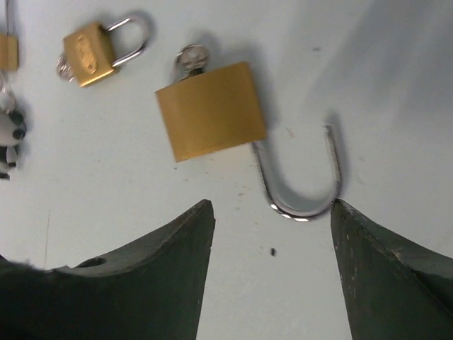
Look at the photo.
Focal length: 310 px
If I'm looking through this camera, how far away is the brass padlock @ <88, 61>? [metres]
approx. 0.215 m
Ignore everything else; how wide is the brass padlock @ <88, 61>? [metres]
approx. 0.037 m
